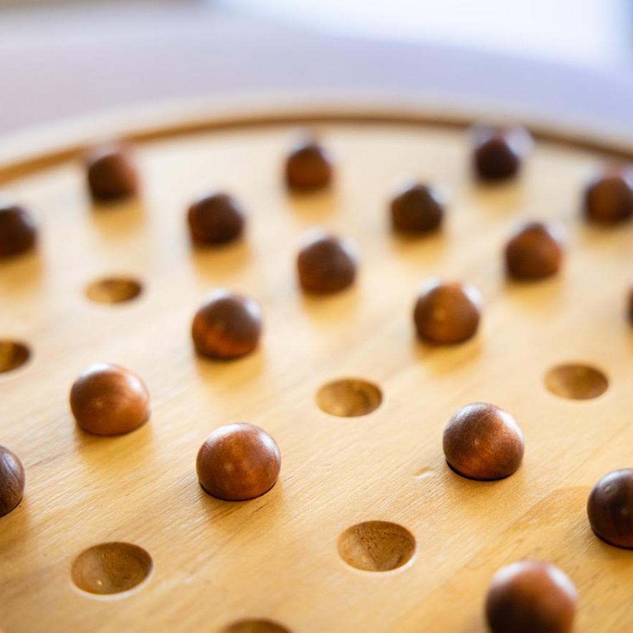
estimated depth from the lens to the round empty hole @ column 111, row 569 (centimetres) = 35
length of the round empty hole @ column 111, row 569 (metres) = 0.02
